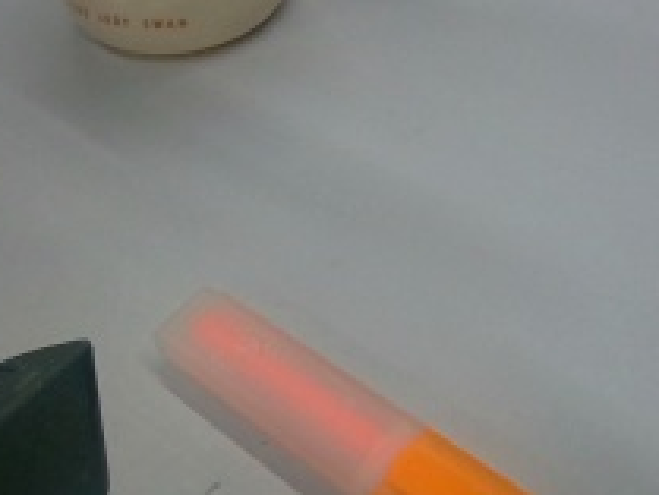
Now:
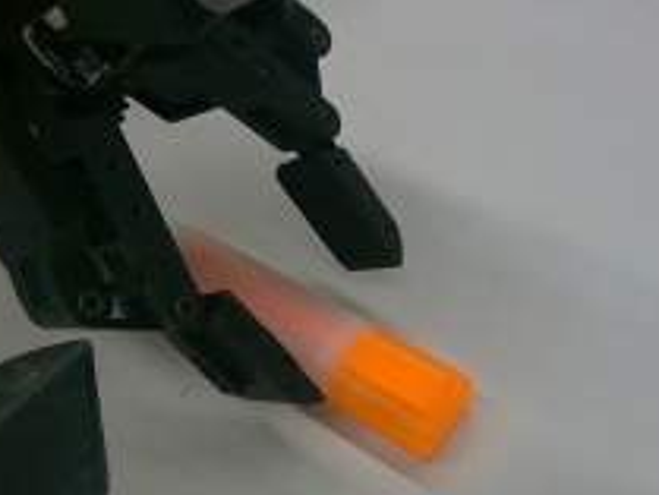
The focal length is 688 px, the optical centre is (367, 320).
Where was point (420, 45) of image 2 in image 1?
[485, 71]
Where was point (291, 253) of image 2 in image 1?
[334, 323]
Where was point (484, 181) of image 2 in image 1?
[556, 239]
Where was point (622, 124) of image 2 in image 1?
out of view
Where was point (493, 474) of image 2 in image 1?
out of view
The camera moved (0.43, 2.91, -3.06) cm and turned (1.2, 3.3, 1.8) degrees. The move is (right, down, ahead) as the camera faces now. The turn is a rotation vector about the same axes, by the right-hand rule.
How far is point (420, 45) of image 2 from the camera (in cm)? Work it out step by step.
In image 1: (485, 71)
Lens distortion: small
Without the rotation = (485, 71) rotated by (-1.2, -3.3, -1.8) degrees = (436, 86)
Shift in y = 86 - 45 = 41 px
Pixels from centre = 86 - 320 = -234 px
Depth = (focal length * move down - pixels from centre * move ahead) / shift = (688 * 2.91 - (-234) * (-3.06)) / 41 = (2002.08 - 716.04) / 41 = 1286.04 / 41 = 31.4 cm
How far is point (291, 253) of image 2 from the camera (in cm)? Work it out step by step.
In image 1: (334, 323)
Lens distortion: small
Without the rotation = (334, 323) rotated by (-1.2, -3.3, -1.8) degrees = (294, 339)
Shift in y = 339 - 253 = 86 px
Pixels from centre = 339 - 320 = 19 px
Depth = (focal length * move down - pixels from centre * move ahead) / shift = (688 * 2.91 - 19 * (-3.06)) / 86 = (2002.08 - (-58.14)) / 86 = 2060.22 / 86 = 24.0 cm
